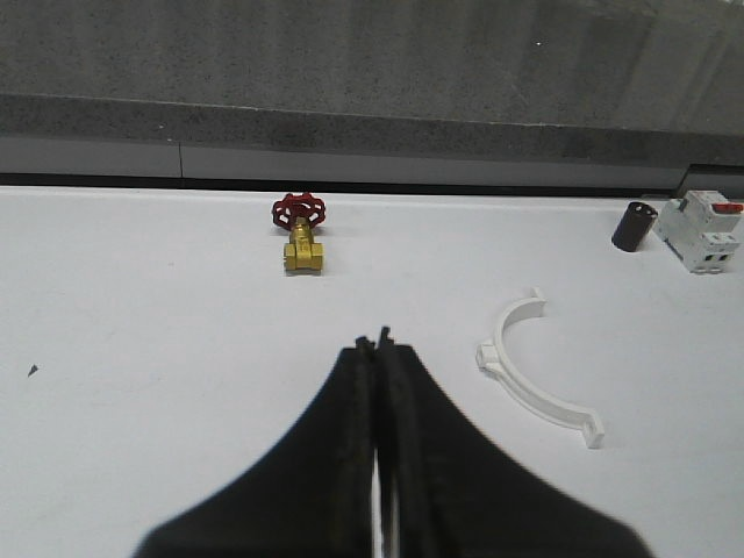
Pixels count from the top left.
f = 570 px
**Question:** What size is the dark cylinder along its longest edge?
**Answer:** 5.2 cm.

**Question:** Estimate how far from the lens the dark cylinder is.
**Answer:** 58.9 cm.

